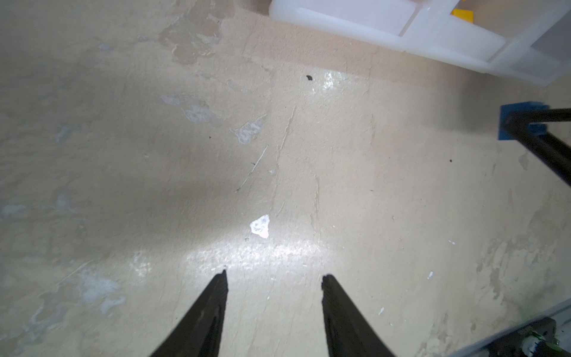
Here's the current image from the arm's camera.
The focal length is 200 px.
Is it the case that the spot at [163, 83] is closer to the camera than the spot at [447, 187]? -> yes
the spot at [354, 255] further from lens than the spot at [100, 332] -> yes
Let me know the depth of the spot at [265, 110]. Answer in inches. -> 6.1 inches
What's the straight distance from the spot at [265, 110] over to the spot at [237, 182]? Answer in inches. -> 2.2 inches
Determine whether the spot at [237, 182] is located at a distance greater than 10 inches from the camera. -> no
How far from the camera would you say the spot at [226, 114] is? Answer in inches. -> 5.7 inches
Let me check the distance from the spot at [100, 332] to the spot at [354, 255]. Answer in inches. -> 7.8 inches
